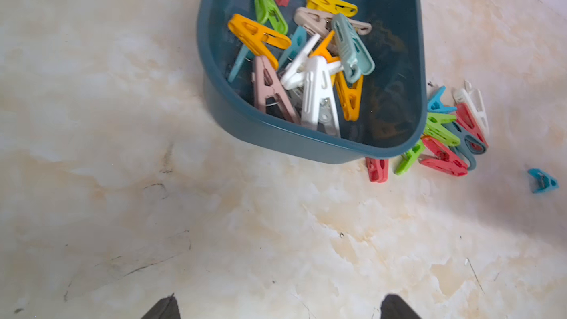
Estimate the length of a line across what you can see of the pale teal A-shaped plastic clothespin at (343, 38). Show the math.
Physical span ~ 5.6 cm
Edges: (333, 17), (362, 75)
Apparent span = sqrt((362 - 333)**2 + (75 - 17)**2) = 65 px
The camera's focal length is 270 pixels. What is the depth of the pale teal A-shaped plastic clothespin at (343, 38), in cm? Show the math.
Distance = focal length * physical span / apparent span = 270 * 5.6 / 65 = 23.3 cm
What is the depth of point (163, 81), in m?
0.193
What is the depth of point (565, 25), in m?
0.522
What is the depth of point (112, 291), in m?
0.154
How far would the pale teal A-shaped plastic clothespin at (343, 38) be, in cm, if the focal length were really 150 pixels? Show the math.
Distance = focal length * physical span / apparent span = 150 * 5.6 / 65 = 12.9 cm
